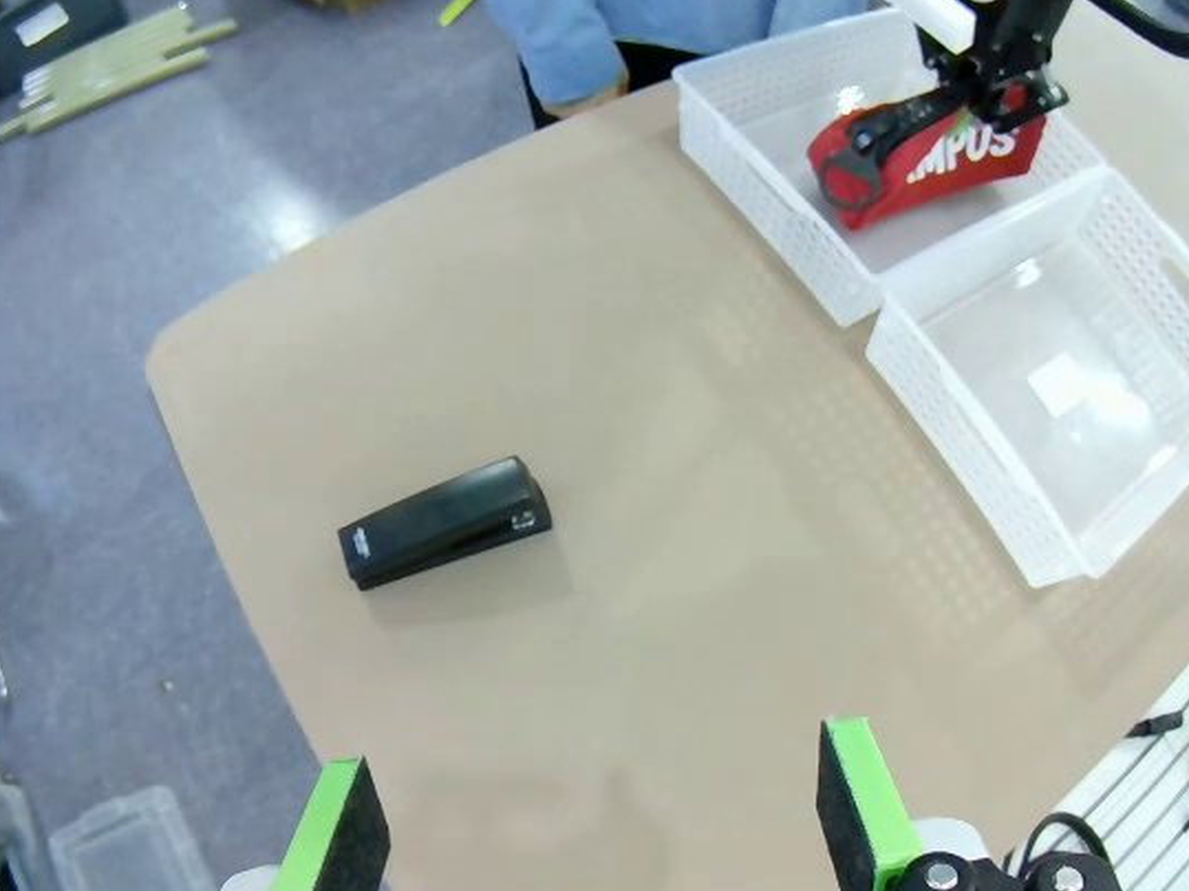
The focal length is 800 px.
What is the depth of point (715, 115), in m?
0.472
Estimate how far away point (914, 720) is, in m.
0.427
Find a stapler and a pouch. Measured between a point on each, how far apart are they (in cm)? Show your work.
Stapler: at (448, 523), depth ≈ 43.0 cm
Pouch: at (932, 157), depth ≈ 47.2 cm
Offset across the image ≈ 41.5 cm
Depth offset = 47.2 - 43.0 = 4.2 cm
Total distance = √(offset across the image² + depth offset²) = √(41.5² + 4.2²) = 41.7 cm
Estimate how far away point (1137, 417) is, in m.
0.475
